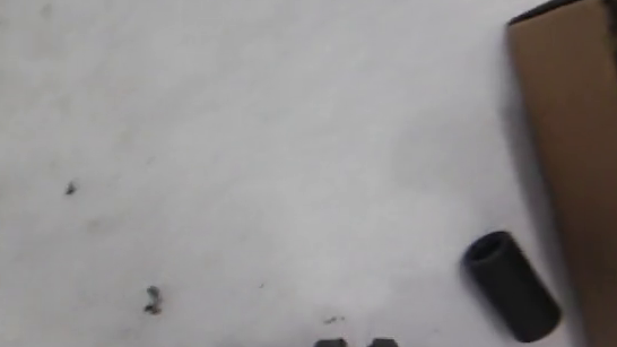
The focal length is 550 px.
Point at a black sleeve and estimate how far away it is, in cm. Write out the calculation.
Position in the image: (510, 284)
Endpoints: (478, 238), (545, 336)
Span in pixels = √((545 − 478)² + (336 − 238)²) = 119 px
Real span ≈ 3.9 cm
Distance from the camera = focal length × real span / span in pixels = 550 × 3.9 / 119 = 18.0 cm
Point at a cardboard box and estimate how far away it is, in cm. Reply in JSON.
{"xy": [574, 188], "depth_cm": 17.5}
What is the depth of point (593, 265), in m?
0.182
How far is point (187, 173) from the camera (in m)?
0.164
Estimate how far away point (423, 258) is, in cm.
18.8
